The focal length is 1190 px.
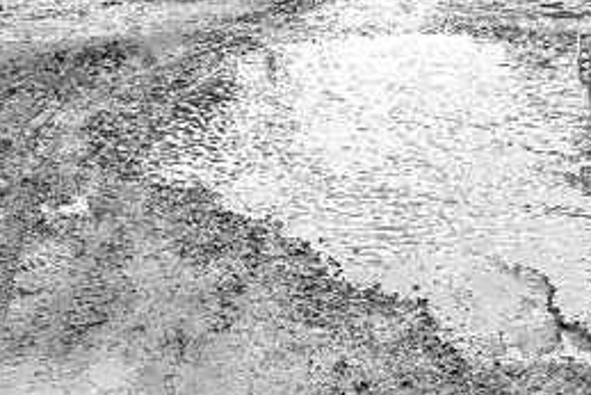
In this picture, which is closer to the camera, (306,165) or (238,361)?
(238,361)

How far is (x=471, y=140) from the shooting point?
8.79m

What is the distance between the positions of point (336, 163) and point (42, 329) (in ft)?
11.1

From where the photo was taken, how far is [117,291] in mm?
5681

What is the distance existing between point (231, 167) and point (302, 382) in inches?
145

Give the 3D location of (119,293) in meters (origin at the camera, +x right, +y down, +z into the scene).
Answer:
(-0.81, 0.44, 5.65)

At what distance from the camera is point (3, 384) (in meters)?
4.69

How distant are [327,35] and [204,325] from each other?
9968 mm

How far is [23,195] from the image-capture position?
7351 mm

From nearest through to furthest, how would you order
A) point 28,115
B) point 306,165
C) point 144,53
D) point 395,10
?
1. point 306,165
2. point 28,115
3. point 144,53
4. point 395,10

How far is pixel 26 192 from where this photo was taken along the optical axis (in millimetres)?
7405

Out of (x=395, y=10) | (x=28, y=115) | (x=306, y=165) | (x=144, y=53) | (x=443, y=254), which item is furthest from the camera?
(x=395, y=10)

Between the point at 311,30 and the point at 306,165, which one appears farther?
the point at 311,30

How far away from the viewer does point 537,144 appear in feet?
28.3

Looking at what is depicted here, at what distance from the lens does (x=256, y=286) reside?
5695 mm

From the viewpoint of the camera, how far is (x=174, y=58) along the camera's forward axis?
13.2 meters

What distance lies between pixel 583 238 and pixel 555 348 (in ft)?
5.36

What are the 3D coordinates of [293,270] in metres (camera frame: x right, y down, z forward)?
(-0.01, 0.36, 5.92)

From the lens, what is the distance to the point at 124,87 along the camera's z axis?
37.2 ft

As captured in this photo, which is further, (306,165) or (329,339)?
(306,165)

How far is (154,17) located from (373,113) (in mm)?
7829

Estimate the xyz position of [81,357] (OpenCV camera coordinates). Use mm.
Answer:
(-856, 638, 4922)

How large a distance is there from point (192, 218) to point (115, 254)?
74 centimetres
